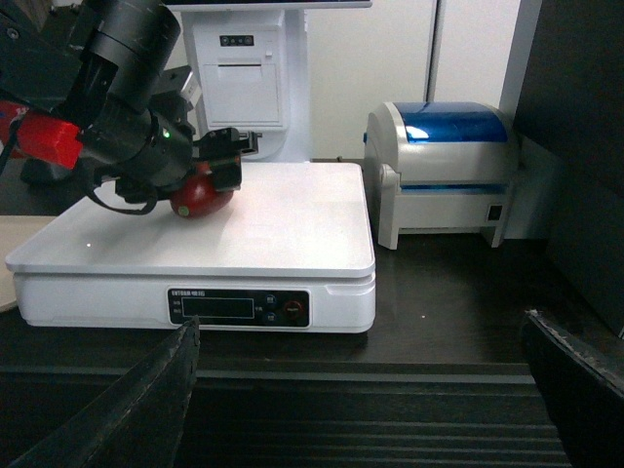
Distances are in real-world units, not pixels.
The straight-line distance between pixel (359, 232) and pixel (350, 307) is 8.3 cm.
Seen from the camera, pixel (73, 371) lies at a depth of 37.1 cm.
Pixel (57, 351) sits 38.4 cm from the camera.
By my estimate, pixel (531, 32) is 44.2 cm from the camera.
